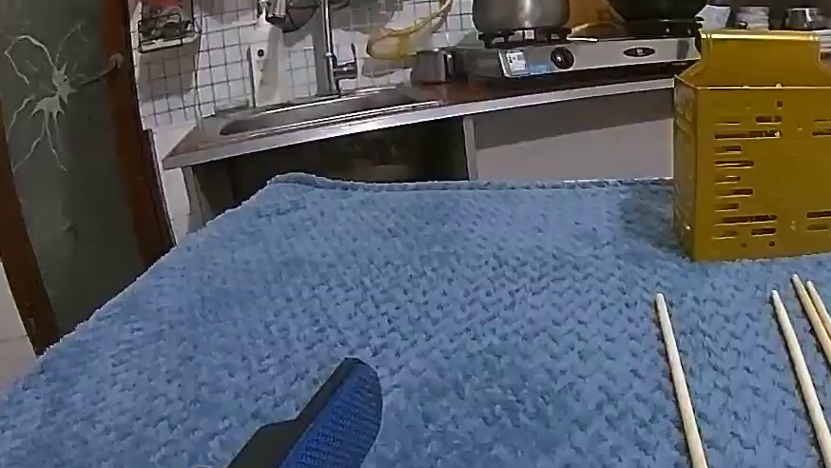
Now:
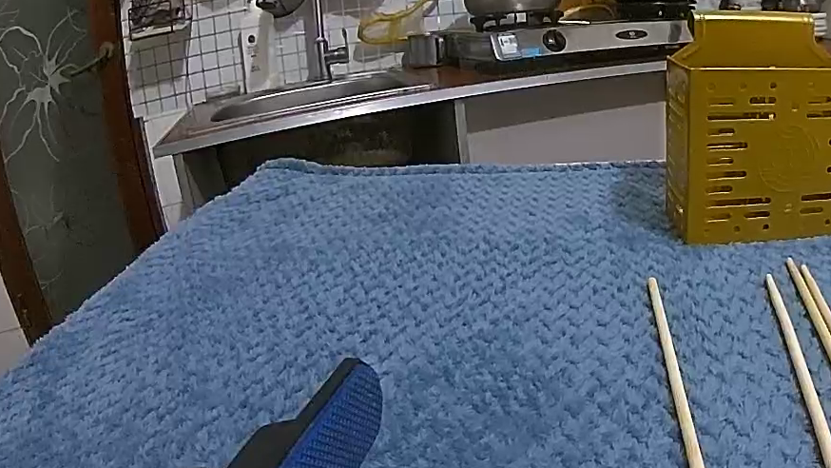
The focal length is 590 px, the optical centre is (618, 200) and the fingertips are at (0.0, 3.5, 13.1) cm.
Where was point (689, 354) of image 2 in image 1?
[695, 368]
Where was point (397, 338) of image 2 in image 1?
[408, 351]
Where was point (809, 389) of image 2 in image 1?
[814, 404]
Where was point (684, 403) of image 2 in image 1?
[690, 415]
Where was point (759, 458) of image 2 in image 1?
out of view
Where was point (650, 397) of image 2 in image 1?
[658, 410]
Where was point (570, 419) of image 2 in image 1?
[579, 431]
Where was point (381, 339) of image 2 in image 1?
[392, 352]
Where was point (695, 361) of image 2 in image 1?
[702, 376]
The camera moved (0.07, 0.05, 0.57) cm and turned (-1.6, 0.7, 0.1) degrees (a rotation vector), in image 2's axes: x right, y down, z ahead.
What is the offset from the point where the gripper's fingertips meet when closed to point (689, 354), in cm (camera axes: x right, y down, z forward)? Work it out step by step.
Match in image 1: (695, 368)
Lens distortion: small
With the camera's turn undone = (695, 368) rotated by (1.6, -0.7, -0.1) degrees = (687, 350)
Shift in y = 350 - 354 = -4 px, too small to triangulate
Depth by eye: about 29.9 cm
Right of the camera: about 3.7 cm
Down from the camera: about 8.0 cm
From the fingertips = (right, down, depth) - fingertips = (3.7, 8.0, 29.9) - (0.0, 3.5, 13.1) = (3.7, 4.5, 16.8) cm
If I closed now, would that point be between the fingertips? no
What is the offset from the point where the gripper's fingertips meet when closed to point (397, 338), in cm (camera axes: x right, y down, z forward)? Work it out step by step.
Match in image 1: (408, 351)
Lens distortion: too large to triangulate
Depth by eye: about 31.1 cm
Right of the camera: about -12.5 cm
Down from the camera: about 7.8 cm
From the fingertips = (right, down, depth) - fingertips = (-12.5, 7.8, 31.1) - (0.0, 3.5, 13.1) = (-12.5, 4.3, 18.0) cm
If I closed now, would that point be between the fingertips? no
